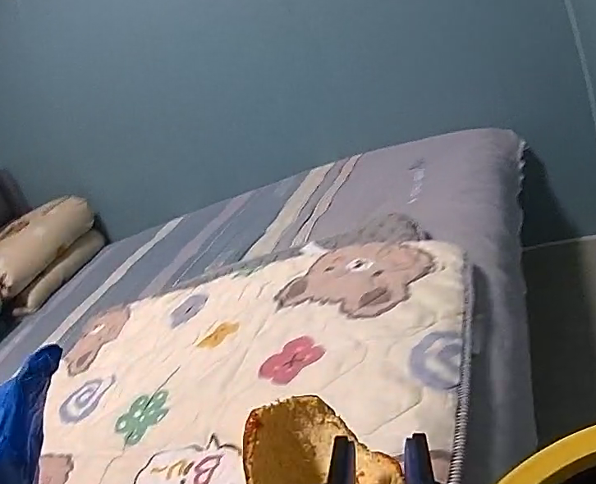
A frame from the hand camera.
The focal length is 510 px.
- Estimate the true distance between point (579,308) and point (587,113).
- 2.1 feet.
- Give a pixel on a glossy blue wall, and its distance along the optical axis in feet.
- (293,61), 5.5 feet
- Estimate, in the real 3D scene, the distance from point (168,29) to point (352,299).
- 5.1 feet.
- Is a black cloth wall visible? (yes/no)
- No.
